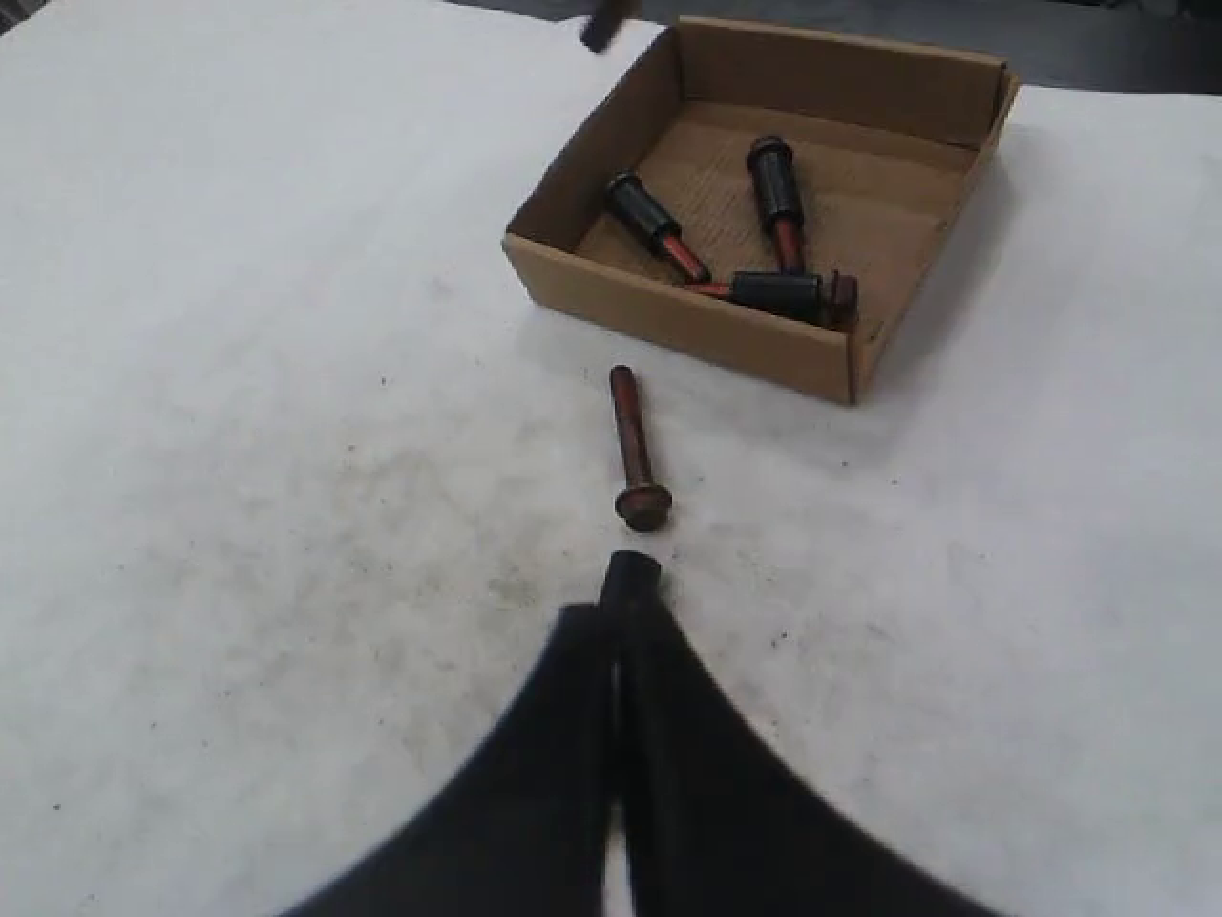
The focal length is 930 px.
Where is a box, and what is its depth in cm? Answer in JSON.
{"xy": [669, 316], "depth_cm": 35.9}
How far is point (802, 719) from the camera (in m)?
0.287
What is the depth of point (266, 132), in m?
0.534
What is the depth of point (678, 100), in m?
0.459
